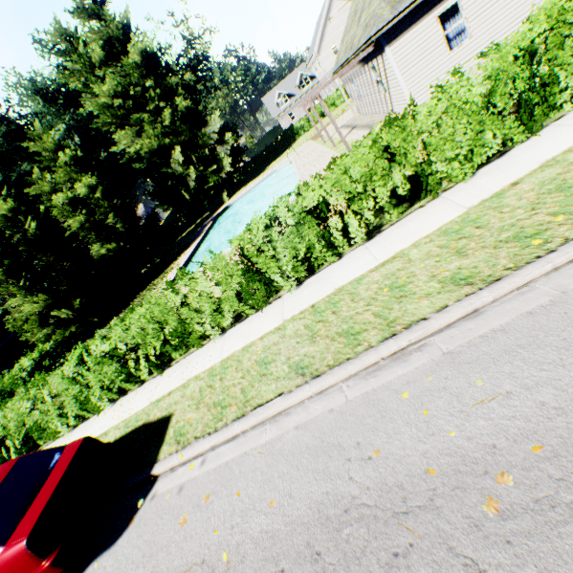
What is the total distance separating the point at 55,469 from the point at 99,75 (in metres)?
37.3

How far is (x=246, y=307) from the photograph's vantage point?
24.1 feet

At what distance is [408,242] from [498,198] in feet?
5.00

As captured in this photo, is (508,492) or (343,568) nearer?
(508,492)

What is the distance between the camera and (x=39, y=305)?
1959 cm

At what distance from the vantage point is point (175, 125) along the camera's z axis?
35.2 m

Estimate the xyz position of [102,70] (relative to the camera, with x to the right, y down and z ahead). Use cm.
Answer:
(-1988, -2339, 3299)

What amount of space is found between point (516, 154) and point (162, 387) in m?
9.16

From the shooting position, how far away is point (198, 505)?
13.9ft

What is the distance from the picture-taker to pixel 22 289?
1929 cm

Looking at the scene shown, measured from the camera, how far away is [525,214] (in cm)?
439

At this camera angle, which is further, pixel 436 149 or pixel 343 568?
pixel 436 149

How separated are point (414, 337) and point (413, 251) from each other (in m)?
1.99

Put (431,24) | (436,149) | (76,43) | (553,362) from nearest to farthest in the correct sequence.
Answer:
1. (553,362)
2. (436,149)
3. (431,24)
4. (76,43)

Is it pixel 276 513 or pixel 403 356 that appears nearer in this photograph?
pixel 276 513

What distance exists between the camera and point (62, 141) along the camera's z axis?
44104mm

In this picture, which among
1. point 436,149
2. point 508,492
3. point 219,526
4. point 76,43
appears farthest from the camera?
point 76,43

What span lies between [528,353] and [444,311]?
1.04 meters

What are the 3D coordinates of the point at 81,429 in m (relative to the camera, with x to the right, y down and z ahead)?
(-5.96, 4.18, 8.92)

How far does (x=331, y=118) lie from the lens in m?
14.0

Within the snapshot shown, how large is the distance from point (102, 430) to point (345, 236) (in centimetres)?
796

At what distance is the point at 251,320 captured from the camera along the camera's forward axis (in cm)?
740

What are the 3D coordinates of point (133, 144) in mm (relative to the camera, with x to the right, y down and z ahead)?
(-17719, -16385, 35335)
